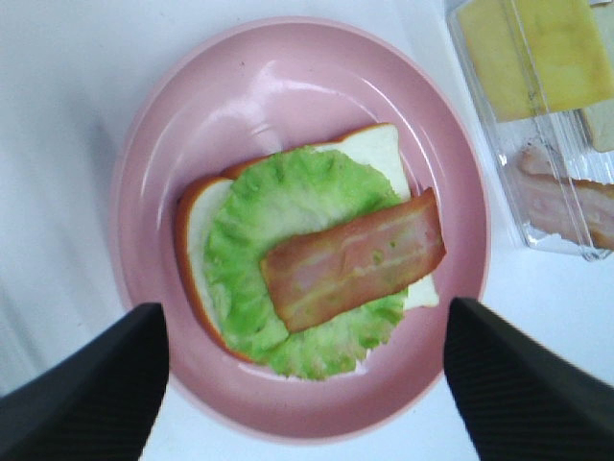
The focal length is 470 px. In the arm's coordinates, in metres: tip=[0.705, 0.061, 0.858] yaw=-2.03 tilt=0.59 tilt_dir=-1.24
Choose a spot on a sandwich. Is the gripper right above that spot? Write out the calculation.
Sandwich: at (308, 247)
Going straight down, the gripper lands at: (205, 288)
Offset right in the picture ≈ 0.048 m
Offset up in the picture ≈ 0.018 m
Picture right, in the arm's axes = (cos(yaw), sin(yaw)) = (cos(-2.03), sin(-2.03)) = (-0.443, -0.896)
Picture up, in the arm's axes = (-sin(yaw), cos(yaw)) = (0.896, -0.443)
Move = offset right * picture right + offset up * picture up = 0.048 * (-0.443, -0.896) + 0.018 * (0.896, -0.443) = (-0.005, -0.051) m
Target = tip + move = (0.705, 0.061) + (-0.005, -0.051) = (0.700, 0.010) m
Distance to move = sqrt((-0.005)^2 + (-0.051)^2) = 0.051 m
Lined up (within 0.02 m)? 0.051 >= 0.02, so no
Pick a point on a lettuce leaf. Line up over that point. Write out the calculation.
Lettuce leaf: at (301, 191)
Going straight down, the gripper lands at: (205, 288)
Offset right in the picture ≈ 0.046 m
Offset up in the picture ≈ 0.045 m
Picture right, in the arm's axes = (cos(yaw), sin(yaw)) = (cos(-2.03), sin(-2.03)) = (-0.443, -0.896)
Picture up, in the arm's axes = (-sin(yaw), cos(yaw)) = (0.896, -0.443)
Move = offset right * picture right + offset up * picture up = 0.046 * (-0.443, -0.896) + 0.045 * (0.896, -0.443) = (0.020, -0.061) m
Target = tip + move = (0.705, 0.061) + (0.020, -0.061) = (0.725, 0.000) m
Distance to move = sqrt(0.020^2 + (-0.061)^2) = 0.064 m
Lined up already (within 0.02 m)? 0.064 >= 0.02, so no
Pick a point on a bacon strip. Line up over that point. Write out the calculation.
Bacon strip: at (322, 274)
Going straight down, the gripper lands at: (205, 288)
Offset right in the picture ≈ 0.054 m
Offset up in the picture ≈ 0.006 m
Picture right, in the arm's axes = (cos(yaw), sin(yaw)) = (cos(-2.03), sin(-2.03)) = (-0.443, -0.896)
Picture up, in the arm's axes = (-sin(yaw), cos(yaw)) = (0.896, -0.443)
Move = offset right * picture right + offset up * picture up = 0.054 * (-0.443, -0.896) + 0.006 * (0.896, -0.443) = (-0.019, -0.051) m
Target = tip + move = (0.705, 0.061) + (-0.019, -0.051) = (0.686, 0.010) m
Distance to move = sqrt((-0.019)^2 + (-0.051)^2) = 0.054 m
Lined up already (within 0.02 m)? 0.054 >= 0.02, so no
